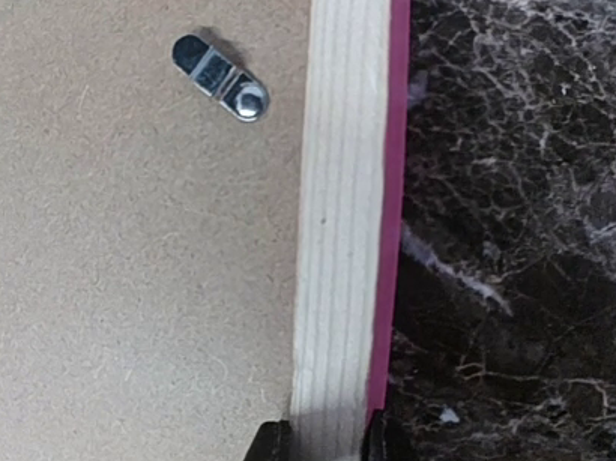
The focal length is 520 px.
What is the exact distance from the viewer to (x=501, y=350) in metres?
0.10

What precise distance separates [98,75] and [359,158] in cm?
7.2

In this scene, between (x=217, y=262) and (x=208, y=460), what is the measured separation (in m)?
0.05

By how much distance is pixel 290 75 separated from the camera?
3.91 inches

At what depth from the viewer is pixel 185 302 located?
0.11m

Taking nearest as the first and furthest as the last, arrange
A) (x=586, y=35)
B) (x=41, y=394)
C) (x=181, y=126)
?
(x=586, y=35), (x=181, y=126), (x=41, y=394)

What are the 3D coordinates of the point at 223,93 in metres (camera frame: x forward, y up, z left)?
(0.101, 0.027, 0.017)

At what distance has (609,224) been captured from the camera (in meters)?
0.09

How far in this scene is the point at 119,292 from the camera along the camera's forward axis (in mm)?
119

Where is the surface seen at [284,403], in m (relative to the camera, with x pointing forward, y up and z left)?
(0.106, -0.037, 0.005)

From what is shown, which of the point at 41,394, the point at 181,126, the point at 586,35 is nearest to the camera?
the point at 586,35

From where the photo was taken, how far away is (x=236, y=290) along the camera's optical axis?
0.352 ft

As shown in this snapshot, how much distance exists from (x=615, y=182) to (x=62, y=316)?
13.5 cm

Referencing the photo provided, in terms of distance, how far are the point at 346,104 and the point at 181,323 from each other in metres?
0.06

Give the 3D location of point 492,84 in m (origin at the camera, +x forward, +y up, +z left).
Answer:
(0.093, 0.028, -0.036)

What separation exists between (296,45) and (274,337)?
0.06 meters

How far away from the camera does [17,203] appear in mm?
129

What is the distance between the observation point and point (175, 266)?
0.369 ft

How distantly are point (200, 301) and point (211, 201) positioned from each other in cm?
2.2

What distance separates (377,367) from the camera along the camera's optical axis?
0.09 m

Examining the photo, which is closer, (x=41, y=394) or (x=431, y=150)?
(x=431, y=150)

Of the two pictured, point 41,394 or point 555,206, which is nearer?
point 555,206

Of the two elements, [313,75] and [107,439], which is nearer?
[313,75]
